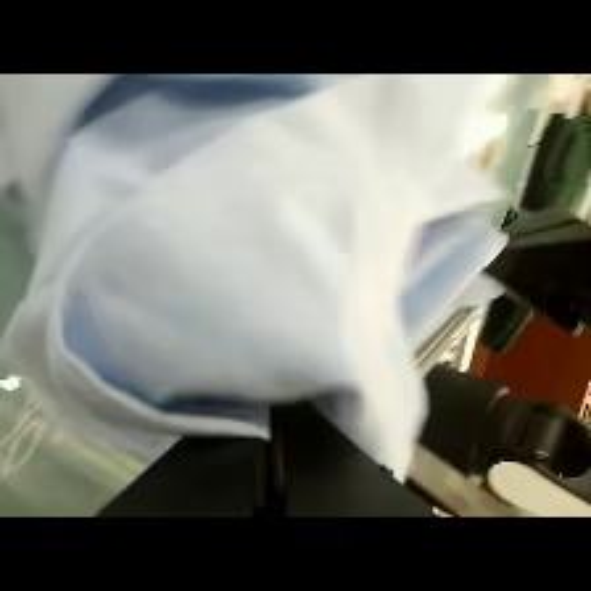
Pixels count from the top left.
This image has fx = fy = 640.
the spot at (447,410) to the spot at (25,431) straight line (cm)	40.1
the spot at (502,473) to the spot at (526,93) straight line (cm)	33.9
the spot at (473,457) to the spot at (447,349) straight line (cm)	14.7
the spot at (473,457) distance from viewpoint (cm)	52.5
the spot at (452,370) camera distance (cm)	56.7
